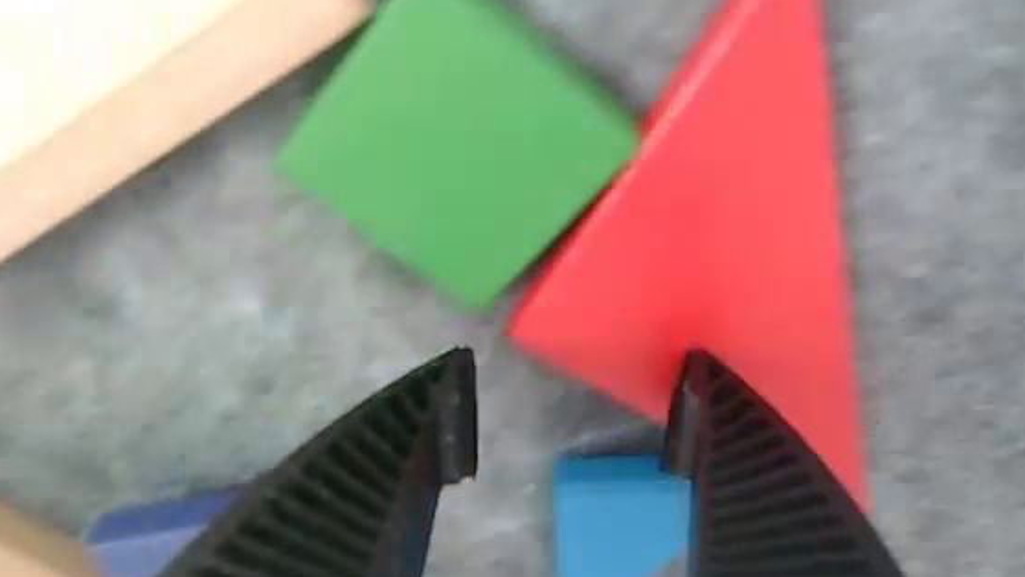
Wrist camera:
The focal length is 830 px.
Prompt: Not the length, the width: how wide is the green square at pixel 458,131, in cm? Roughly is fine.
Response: It's about 4 centimeters across.

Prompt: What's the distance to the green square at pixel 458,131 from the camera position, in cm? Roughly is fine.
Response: It's roughly 11 centimeters from the lens.

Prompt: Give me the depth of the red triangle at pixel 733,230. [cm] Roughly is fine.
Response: 12 centimeters.

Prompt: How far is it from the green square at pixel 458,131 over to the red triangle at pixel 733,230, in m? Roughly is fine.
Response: It comes to 0.04 meters.

